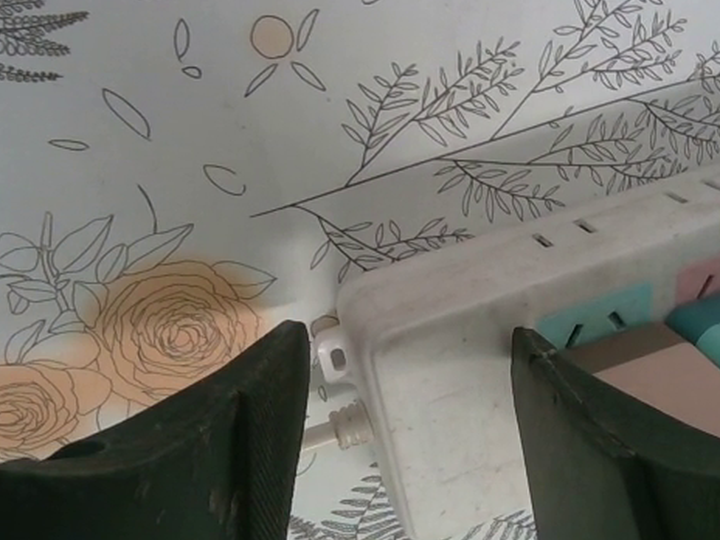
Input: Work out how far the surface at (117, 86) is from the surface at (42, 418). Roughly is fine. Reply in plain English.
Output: roughly 3 inches
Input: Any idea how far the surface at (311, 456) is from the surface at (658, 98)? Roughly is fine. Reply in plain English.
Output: My estimate is 6 inches.
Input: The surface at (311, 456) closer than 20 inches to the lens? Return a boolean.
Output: true
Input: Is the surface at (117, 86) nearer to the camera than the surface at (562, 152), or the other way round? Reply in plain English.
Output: The surface at (117, 86) is nearer the lens.
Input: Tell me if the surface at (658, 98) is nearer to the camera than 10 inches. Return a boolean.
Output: true
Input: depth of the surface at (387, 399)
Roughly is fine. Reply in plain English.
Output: Around 6 inches.
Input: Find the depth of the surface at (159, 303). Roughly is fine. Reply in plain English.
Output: Its depth is about 6 inches.
